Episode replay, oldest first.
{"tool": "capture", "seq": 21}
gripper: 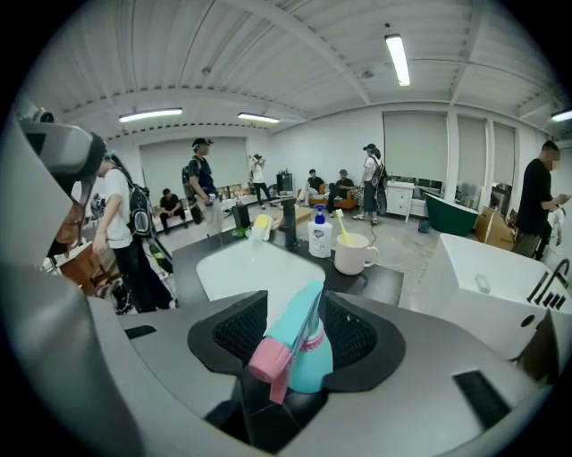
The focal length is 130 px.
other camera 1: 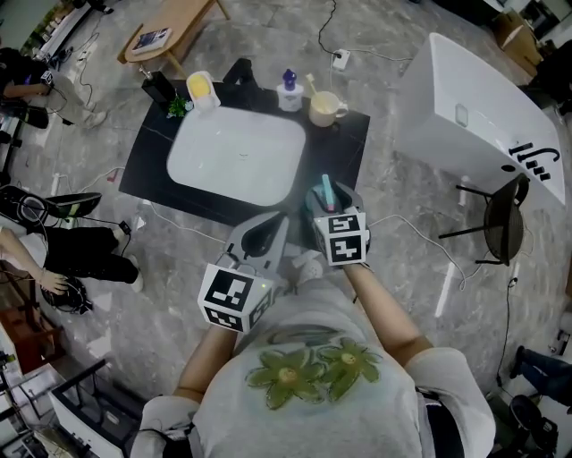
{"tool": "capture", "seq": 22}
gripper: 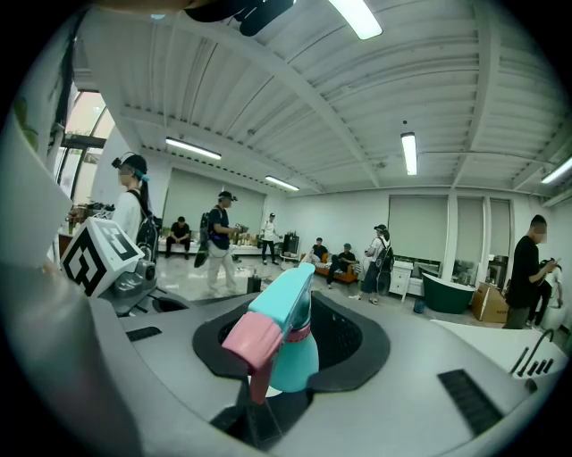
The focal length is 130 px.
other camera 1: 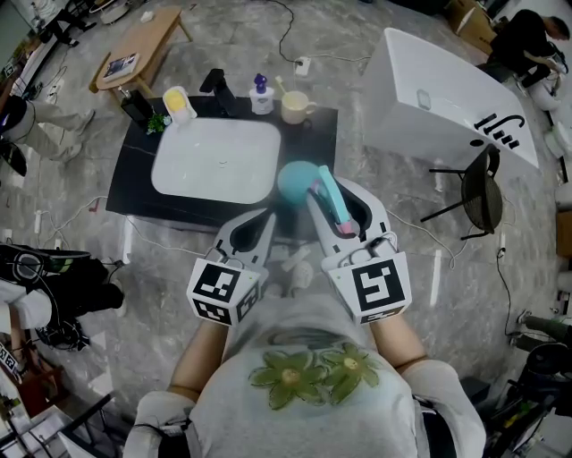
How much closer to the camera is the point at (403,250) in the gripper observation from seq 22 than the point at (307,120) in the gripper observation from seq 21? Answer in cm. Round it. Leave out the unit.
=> 57
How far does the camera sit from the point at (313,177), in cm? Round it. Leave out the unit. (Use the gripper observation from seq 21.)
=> 370
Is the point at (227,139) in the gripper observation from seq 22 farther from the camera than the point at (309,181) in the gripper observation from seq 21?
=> No
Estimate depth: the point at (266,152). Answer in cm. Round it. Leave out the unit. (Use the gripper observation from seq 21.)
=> 468
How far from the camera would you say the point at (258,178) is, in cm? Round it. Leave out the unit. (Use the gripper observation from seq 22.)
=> 458
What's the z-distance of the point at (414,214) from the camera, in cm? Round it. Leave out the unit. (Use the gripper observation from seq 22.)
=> 273
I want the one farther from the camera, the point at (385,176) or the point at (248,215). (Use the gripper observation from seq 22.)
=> point at (248,215)
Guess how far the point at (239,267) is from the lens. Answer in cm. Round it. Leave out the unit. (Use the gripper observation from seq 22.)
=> 340
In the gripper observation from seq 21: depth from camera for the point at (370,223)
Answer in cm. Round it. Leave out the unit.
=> 243
